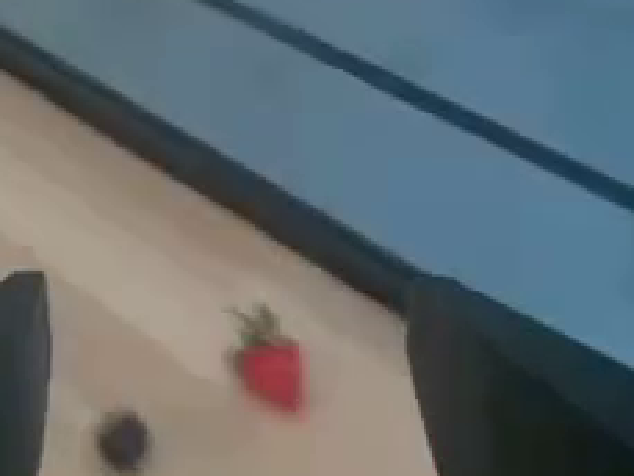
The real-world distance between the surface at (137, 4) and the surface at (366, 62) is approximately 0.6 meters.
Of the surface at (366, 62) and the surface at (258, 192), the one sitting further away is the surface at (366, 62).
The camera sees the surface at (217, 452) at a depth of 0.4 meters.
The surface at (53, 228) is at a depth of 0.5 meters.
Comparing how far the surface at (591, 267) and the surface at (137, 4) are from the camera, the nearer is the surface at (591, 267).
